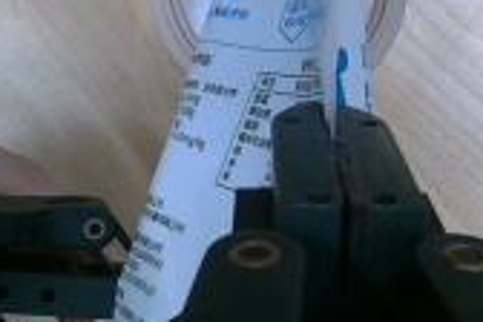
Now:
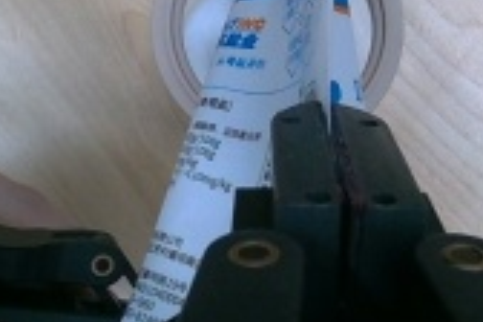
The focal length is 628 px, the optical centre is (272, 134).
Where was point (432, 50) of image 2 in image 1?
[442, 10]
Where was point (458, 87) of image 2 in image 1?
[470, 48]
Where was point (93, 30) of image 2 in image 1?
[95, 4]
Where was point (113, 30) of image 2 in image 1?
[115, 4]
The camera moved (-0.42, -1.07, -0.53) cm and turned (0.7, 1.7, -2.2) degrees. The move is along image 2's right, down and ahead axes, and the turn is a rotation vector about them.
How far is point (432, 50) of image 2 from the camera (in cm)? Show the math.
Same point in image 1: (442, 10)
Lens distortion: small
Corrected for the turn = (442, 10) rotated by (-0.7, -1.7, 2.2) degrees = (426, 25)
Disparity in y = 25 - 50 = -25 px
Pixels from centre = 25 - 134 = -109 px
Depth = (focal length * move down - pixels from centre * move ahead) / disparity = (628 * (-1.07) - (-109) * (-0.53)) / (-25) = (-671.96 - 57.77) / (-25) = -729.73 / (-25) = 29.2 cm
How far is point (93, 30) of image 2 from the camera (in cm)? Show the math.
Same point in image 1: (95, 4)
Lens distortion: small
Corrected for the turn = (95, 4) rotated by (-0.7, -1.7, 2.2) degrees = (80, 4)
Disparity in y = 4 - 30 = -26 px
Pixels from centre = 4 - 134 = -130 px
Depth = (focal length * move down - pixels from centre * move ahead) / disparity = (628 * (-1.07) - (-130) * (-0.53)) / (-26) = (-671.96 - 68.9) / (-26) = -740.86 / (-26) = 28.5 cm
